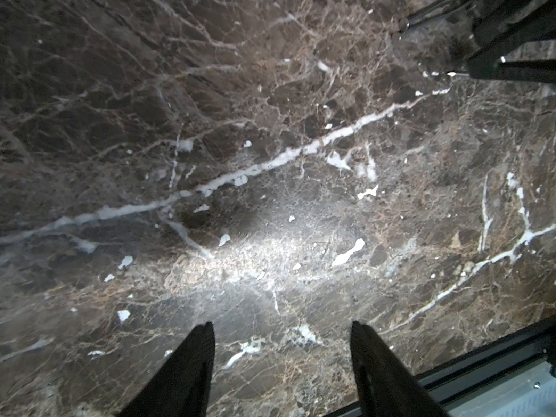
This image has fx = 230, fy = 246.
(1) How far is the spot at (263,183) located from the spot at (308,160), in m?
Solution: about 0.033 meters
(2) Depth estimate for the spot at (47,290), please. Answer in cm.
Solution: about 12.6 centimeters
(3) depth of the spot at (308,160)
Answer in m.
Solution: about 0.153 meters
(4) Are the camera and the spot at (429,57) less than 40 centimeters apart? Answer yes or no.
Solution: yes
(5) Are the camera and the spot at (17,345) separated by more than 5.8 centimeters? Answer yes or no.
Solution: yes
